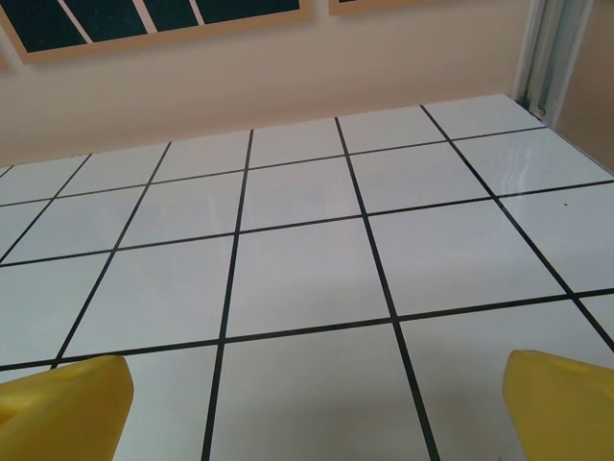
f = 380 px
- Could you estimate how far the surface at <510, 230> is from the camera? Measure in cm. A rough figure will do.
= 26
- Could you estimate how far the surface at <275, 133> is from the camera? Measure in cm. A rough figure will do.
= 43
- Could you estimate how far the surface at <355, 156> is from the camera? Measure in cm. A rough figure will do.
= 37
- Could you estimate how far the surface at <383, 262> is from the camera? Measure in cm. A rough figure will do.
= 25
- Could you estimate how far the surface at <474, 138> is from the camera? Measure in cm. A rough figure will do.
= 36
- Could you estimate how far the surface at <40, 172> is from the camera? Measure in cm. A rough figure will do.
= 44
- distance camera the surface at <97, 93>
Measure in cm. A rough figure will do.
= 45
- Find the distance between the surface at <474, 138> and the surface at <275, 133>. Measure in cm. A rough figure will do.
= 21
